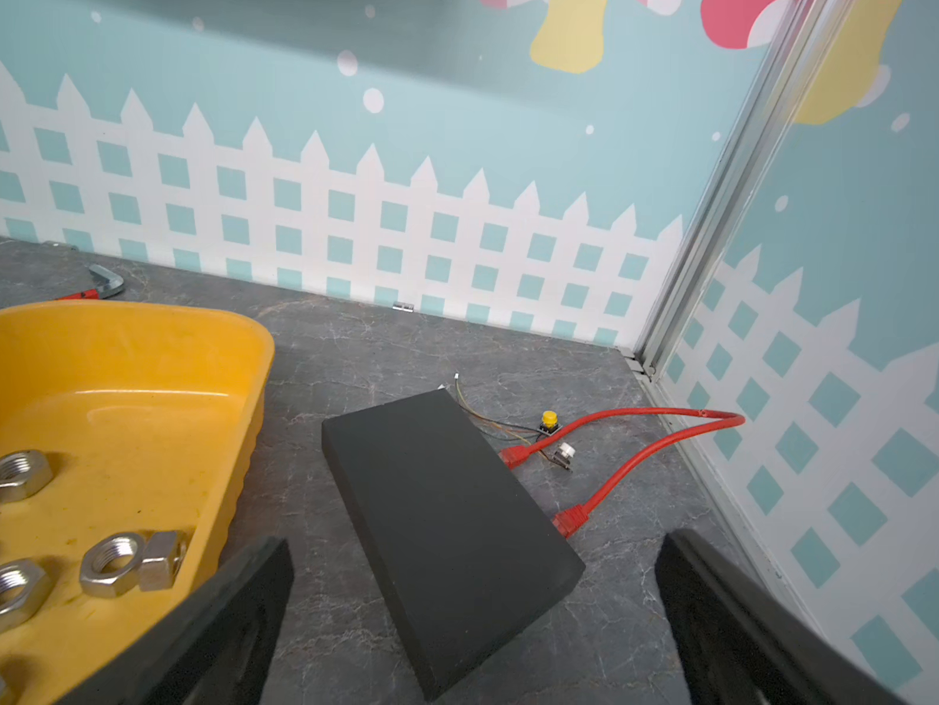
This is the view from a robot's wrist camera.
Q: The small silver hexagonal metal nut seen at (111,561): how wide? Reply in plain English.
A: roughly 2.6 cm
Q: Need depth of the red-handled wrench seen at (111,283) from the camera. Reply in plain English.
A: Its depth is about 38.0 cm.
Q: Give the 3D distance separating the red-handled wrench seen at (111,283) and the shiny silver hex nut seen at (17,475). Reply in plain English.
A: Roughly 22.4 cm in a straight line.
